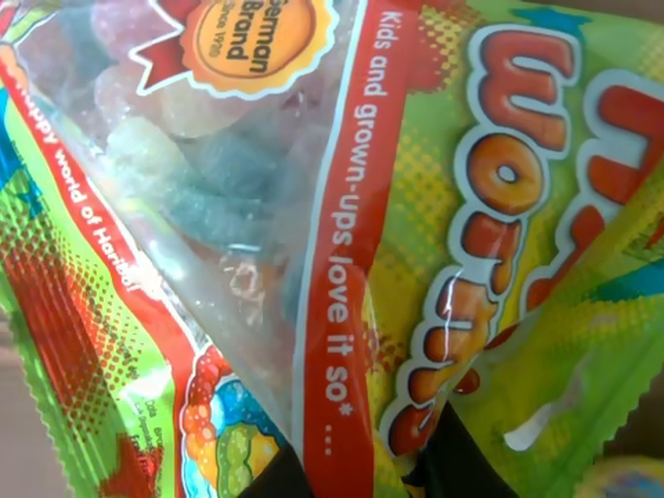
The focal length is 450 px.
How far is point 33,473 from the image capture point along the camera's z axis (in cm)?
21.1

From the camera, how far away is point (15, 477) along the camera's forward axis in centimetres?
21.3

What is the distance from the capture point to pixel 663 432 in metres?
0.15

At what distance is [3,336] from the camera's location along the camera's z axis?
0.665 feet

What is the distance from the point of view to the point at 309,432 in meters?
0.07

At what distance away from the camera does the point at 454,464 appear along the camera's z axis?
0.199ft

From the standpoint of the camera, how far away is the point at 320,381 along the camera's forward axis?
0.225 ft

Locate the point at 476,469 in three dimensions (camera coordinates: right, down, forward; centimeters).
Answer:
(1.9, 3.0, 5.8)

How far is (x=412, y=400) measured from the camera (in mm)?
73

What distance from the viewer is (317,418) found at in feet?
0.22
